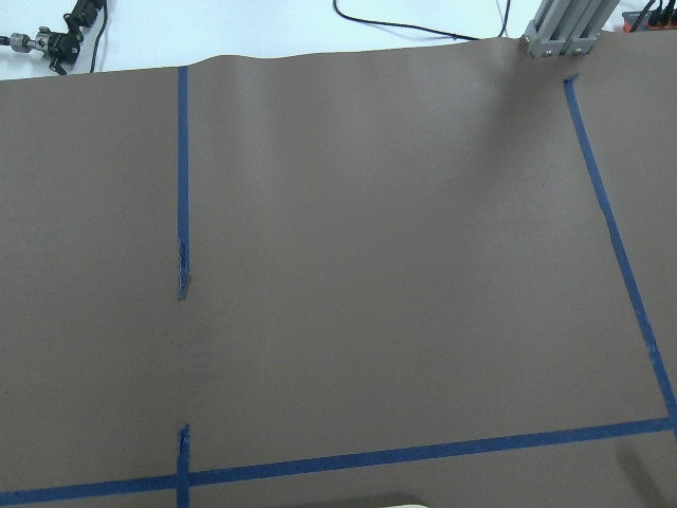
For this image, determine the depth of pixel x=288, y=41. (in centimetres) A rough figure will do.
approx. 66cm
For this image, determine the depth of pixel x=32, y=443. (in centimetres) A rough figure will do.
approx. 39cm
For this image, determine the depth of pixel x=419, y=86. (in centimetres) A rough figure will do.
approx. 51cm
For this image, determine the depth of pixel x=166, y=90. (in centimetres) A rough figure will do.
approx. 51cm
For this image, determine the depth of pixel x=587, y=283. (in centimetres) A rough figure will do.
approx. 44cm
For this image, determine the depth of pixel x=623, y=224. (in centimetres) A rough figure will do.
approx. 46cm
How far back from the lens is pixel x=564, y=53 (centimetres)? A rough figure will do.
approx. 52cm
Please compute the straight-line distance between pixel x=32, y=443 and pixel x=288, y=41. (in centimetres) A rough figure will do.
approx. 54cm
